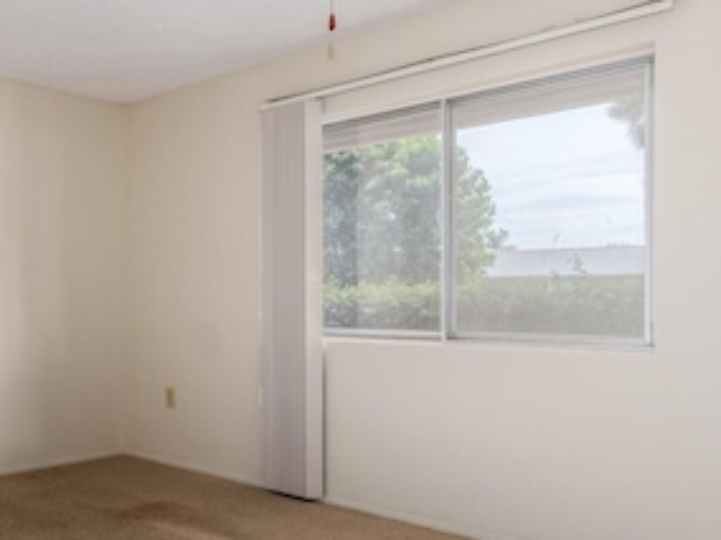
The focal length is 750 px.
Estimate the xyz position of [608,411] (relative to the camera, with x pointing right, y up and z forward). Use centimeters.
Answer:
(89, -54, 311)

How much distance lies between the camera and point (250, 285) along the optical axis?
13.7ft

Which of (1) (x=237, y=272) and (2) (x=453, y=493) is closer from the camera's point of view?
(2) (x=453, y=493)

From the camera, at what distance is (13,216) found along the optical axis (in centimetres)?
411

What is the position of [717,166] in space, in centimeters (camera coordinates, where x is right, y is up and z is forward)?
(116, 35, 294)

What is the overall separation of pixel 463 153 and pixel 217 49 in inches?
53.5

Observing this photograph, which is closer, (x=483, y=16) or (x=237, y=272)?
(x=483, y=16)

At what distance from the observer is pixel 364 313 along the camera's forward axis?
3.89 meters

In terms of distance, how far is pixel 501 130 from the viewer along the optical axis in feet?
11.6

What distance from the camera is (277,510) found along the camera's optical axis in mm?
3602

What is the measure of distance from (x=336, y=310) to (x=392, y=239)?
0.48 meters

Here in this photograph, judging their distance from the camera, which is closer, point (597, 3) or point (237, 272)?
point (597, 3)

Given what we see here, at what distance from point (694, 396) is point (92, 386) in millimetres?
3244

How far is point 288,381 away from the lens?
387 cm

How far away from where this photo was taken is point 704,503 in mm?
2913

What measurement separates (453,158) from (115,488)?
2386 millimetres

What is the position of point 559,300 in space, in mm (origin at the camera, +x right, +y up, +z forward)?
(773, -130, 3362)

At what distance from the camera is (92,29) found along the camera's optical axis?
344 centimetres

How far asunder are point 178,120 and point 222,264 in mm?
985

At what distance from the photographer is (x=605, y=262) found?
10.7ft

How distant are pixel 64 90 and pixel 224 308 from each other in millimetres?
1689
